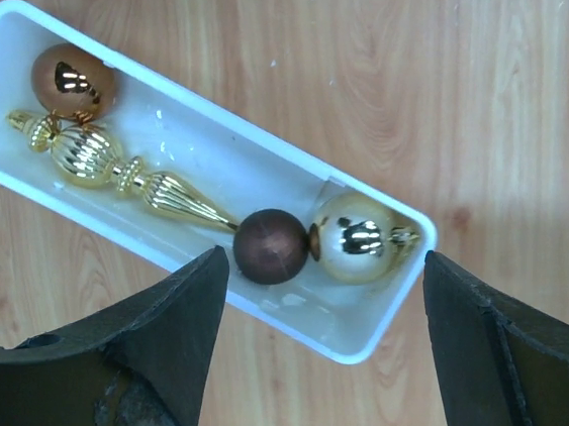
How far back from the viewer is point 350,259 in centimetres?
25.5

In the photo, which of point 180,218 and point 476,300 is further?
point 180,218

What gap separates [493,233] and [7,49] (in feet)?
1.04

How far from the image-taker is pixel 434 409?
31.2 centimetres

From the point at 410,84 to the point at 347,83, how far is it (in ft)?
0.14

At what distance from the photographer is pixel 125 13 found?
0.30 m

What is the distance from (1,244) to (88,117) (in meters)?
0.14

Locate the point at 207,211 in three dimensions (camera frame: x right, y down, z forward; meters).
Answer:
(-0.050, -0.001, 0.297)

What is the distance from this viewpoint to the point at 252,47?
0.950ft

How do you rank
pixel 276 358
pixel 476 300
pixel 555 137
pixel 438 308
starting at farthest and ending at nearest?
pixel 276 358, pixel 555 137, pixel 438 308, pixel 476 300

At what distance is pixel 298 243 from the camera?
10.49 inches

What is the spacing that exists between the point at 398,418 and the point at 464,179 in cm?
18.3

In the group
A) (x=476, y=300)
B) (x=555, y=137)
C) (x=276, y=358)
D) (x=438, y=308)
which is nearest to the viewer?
(x=476, y=300)

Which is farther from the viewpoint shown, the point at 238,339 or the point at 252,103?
the point at 238,339

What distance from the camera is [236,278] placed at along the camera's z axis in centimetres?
27.5

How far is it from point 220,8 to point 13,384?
28.3 cm

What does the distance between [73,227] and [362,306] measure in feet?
0.71

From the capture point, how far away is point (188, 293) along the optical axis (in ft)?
0.36

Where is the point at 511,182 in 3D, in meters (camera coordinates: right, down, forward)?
(0.151, -0.020, 0.276)

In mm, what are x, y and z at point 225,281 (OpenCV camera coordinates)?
(-19, 23, 150)

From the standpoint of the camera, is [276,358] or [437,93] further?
[276,358]

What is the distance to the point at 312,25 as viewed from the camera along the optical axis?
28.1cm

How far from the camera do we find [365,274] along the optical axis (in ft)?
0.83
